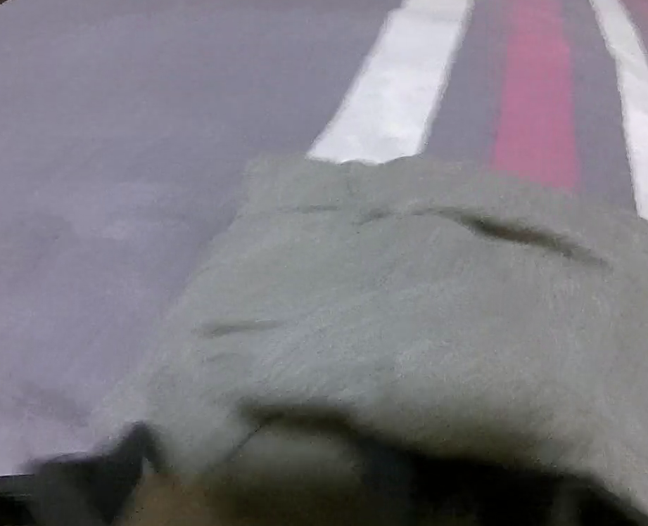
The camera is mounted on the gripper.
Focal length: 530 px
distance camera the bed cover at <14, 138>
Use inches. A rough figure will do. Maybe 10 inches.
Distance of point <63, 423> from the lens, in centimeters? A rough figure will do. Estimated at 17 centimeters.
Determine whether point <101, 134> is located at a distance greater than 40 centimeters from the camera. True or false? False.
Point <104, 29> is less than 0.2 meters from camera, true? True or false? False.
